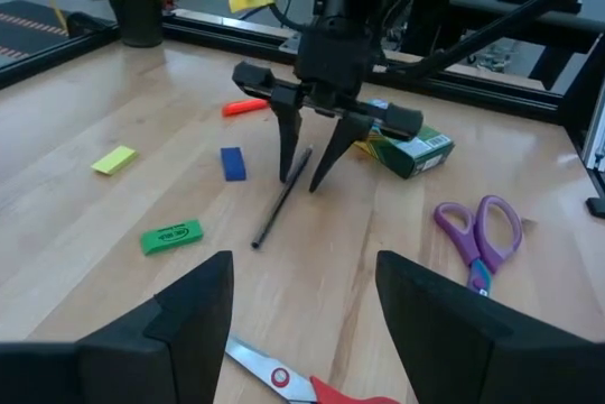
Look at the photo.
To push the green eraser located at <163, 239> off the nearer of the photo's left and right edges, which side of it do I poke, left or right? Right
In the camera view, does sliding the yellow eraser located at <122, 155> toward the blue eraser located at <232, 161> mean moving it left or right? Right
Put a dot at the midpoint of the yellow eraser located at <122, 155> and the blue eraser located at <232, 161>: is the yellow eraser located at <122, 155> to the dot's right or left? Left
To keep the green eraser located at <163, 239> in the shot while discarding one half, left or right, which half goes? Right
